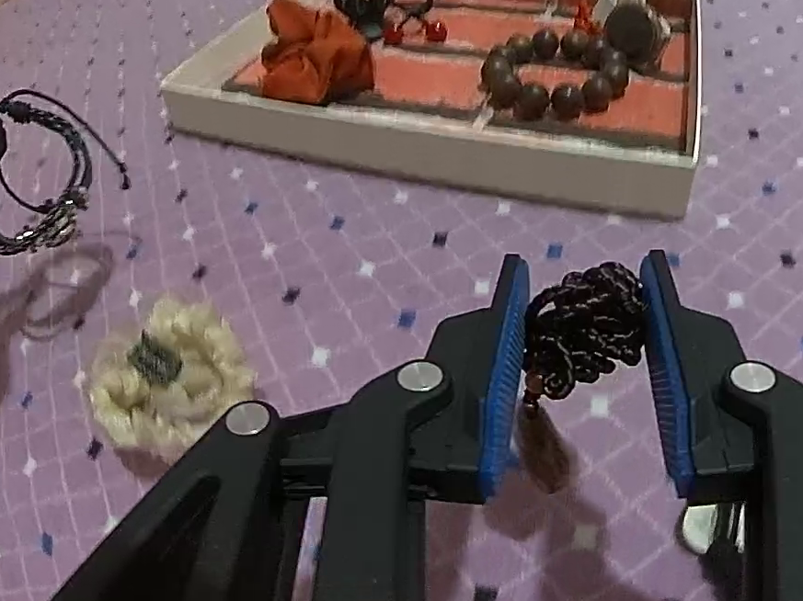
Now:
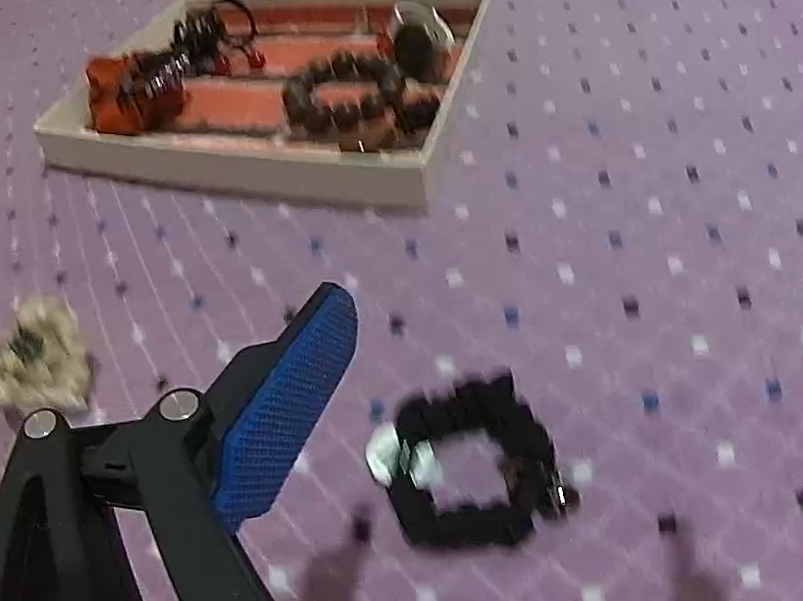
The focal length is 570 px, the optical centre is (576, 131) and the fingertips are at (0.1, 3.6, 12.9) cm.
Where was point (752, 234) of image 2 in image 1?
out of view
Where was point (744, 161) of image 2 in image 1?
out of view
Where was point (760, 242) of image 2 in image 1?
out of view
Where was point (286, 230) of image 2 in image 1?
[509, 229]
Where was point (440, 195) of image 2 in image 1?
[697, 201]
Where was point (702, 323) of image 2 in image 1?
out of view
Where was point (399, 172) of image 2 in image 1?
[663, 170]
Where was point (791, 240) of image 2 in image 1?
out of view
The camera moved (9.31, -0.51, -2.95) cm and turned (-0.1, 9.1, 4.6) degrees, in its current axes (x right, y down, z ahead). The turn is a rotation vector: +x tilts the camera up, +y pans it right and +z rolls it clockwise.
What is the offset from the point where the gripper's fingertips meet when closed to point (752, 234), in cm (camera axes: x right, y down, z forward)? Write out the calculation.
In image 1: out of view, so can't triangulate
Estimated depth ~ 29.0 cm
Right of the camera ~ 9.4 cm
Down from the camera ~ 5.5 cm
Offset = (right, down, depth) - fingertips = (9.4, 5.5, 29.0) - (0.1, 3.6, 12.9) = (9.3, 1.9, 16.1) cm
Between the fingers? no
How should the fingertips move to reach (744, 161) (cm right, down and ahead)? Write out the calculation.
In image 1: out of view, so can't triangulate
Estimated depth ~ 34.6 cm
Right of the camera ~ 10.5 cm
Down from the camera ~ 1.8 cm
Offset = (right, down, depth) - fingertips = (10.5, 1.8, 34.6) - (0.1, 3.6, 12.9) = (10.4, -1.8, 21.7) cm
Between the fingers? no
